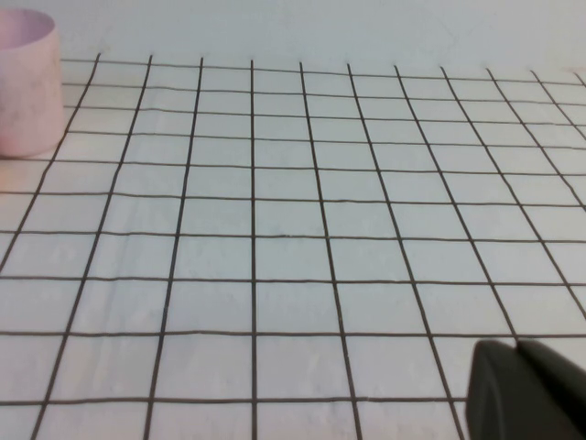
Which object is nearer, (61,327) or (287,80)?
(61,327)

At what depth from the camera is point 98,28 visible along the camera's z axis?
54.9cm

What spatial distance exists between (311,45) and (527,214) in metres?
0.28

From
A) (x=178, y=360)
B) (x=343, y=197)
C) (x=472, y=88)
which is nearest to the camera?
(x=178, y=360)

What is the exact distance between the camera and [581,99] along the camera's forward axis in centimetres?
59.5

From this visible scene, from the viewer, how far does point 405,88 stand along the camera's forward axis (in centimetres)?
57.5

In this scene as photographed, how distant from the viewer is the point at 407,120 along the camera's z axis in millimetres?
530

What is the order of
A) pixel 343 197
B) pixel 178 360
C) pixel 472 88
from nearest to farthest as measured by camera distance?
pixel 178 360, pixel 343 197, pixel 472 88

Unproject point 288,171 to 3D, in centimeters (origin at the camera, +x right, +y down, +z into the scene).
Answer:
(0.3, -4.5, 45.4)

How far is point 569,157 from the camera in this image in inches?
20.09

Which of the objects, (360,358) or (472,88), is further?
(472,88)

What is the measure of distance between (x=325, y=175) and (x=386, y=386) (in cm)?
19.4

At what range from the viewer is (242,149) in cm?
47.0

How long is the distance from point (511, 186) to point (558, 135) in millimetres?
114

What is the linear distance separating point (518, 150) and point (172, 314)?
352 mm

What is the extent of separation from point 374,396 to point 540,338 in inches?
4.80

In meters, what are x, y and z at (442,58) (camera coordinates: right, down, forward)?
(0.173, -0.186, 0.616)

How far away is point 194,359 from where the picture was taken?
31.7 centimetres

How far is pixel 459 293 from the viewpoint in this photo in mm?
374

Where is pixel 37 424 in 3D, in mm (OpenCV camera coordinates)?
(-125, 100, 281)

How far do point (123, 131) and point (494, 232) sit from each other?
313 mm

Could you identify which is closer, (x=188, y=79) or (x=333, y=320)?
(x=333, y=320)

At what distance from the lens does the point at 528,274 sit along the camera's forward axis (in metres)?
0.39
